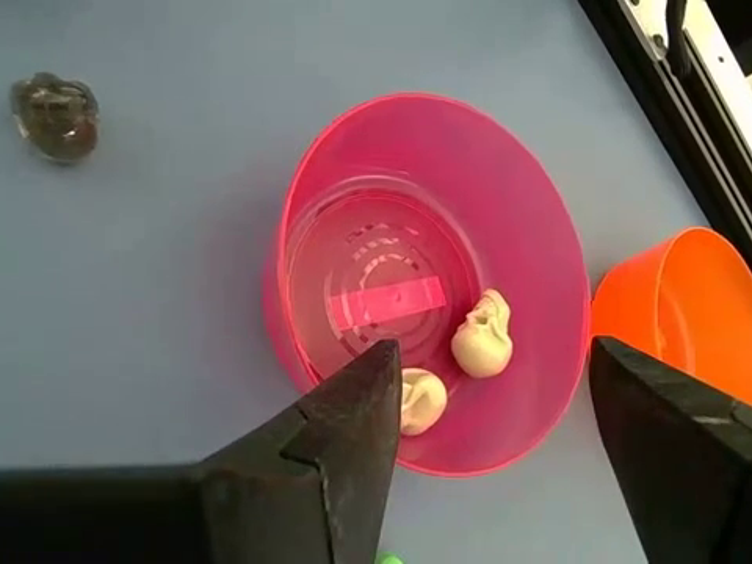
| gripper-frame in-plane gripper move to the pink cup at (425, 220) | left by 0.017m and up by 0.006m |
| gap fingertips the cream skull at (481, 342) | 0.083m |
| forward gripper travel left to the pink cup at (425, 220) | 0.107m |
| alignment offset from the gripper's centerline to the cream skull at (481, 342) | right by 0.004m and down by 0.033m |
